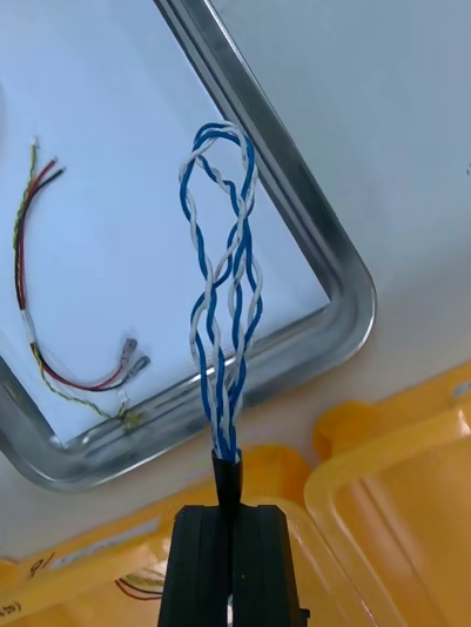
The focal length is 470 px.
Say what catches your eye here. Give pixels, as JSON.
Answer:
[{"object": "metal tray", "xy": [300, 211]}]

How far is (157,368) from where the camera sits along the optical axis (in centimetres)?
30.4

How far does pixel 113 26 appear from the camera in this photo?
24.4cm

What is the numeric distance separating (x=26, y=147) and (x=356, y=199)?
0.645 ft

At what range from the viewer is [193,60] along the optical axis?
0.805 ft

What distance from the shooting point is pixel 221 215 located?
0.269 m

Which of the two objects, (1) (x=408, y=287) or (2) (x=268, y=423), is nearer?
(1) (x=408, y=287)

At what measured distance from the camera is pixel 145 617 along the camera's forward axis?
0.371 meters

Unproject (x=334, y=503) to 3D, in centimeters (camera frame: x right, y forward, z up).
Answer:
(5.1, 24.3, -9.8)

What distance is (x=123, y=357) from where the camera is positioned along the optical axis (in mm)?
305

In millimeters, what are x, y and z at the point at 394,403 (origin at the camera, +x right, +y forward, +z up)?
(95, 279, -54)

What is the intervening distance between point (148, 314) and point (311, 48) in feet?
0.585

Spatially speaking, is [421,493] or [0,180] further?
[421,493]

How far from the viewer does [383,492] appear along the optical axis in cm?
31.1

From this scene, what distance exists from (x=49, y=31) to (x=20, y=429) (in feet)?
0.810

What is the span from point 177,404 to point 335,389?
101 mm

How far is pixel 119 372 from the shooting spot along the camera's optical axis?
1.014ft
